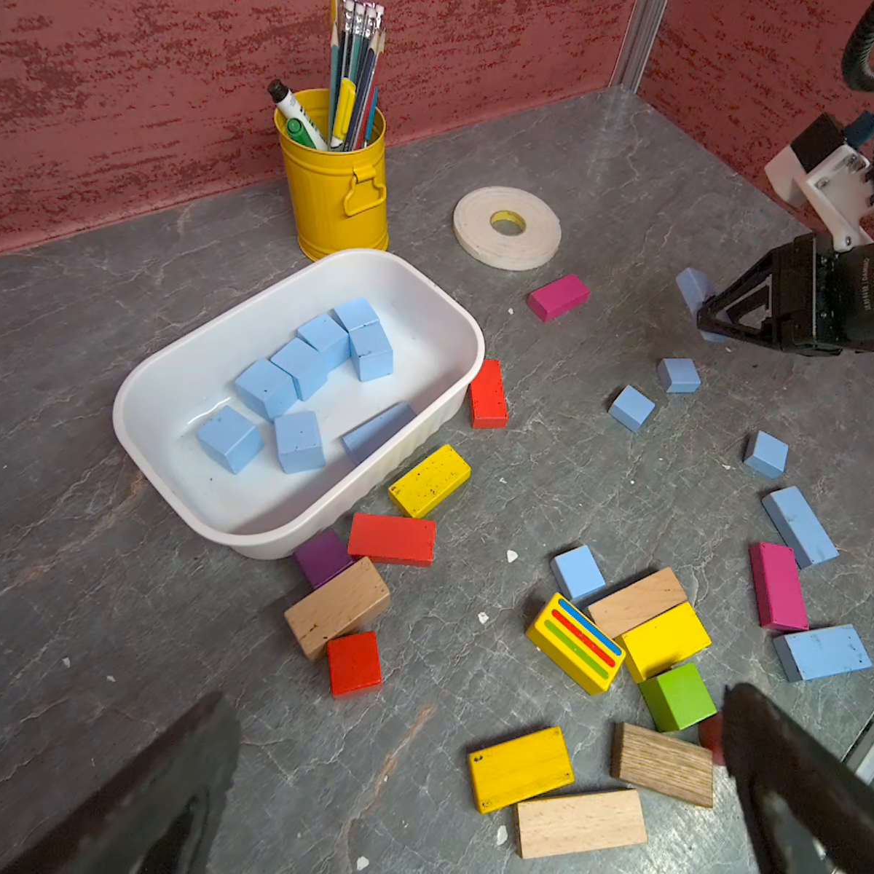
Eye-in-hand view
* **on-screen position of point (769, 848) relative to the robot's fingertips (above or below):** below
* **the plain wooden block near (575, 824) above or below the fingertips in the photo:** below
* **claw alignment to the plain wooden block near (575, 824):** right 6 centimetres, down 23 centimetres
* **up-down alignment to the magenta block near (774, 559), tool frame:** down 17 centimetres
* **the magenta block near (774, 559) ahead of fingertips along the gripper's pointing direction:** 24 centimetres
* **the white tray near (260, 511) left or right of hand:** left
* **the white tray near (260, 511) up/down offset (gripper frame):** down 12 centimetres
